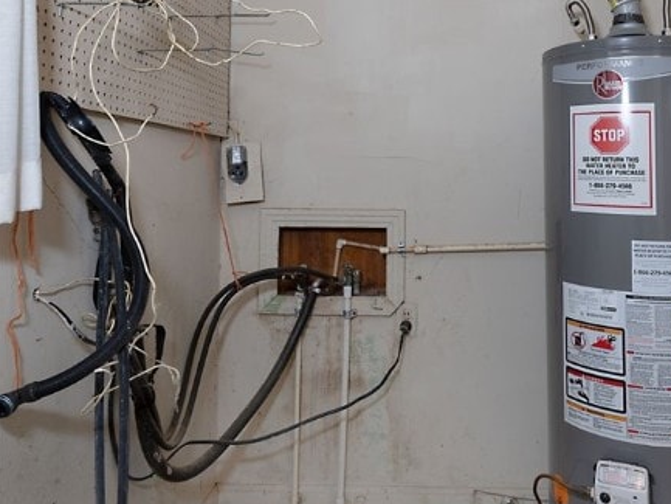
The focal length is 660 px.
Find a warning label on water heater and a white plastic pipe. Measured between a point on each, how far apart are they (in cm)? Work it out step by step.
Warning label on water heater: pixel (625, 365), depth: about 156.9 cm
White plastic pipe: pixel (344, 400), depth: about 211.1 cm
Offset in the image plane: about 73.6 cm
Depth offset = 211.1 - 156.9 = 54.2 cm
Distance = sqrt(offset in the image plane^2 + depth offset^2) = sqrt(73.6^2 + 54.2^2) = 91.4 cm
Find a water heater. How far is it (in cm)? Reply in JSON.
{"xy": [637, 309], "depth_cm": 156.0}
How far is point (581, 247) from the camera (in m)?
1.637
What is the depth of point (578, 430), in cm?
166.2
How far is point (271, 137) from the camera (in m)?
2.139
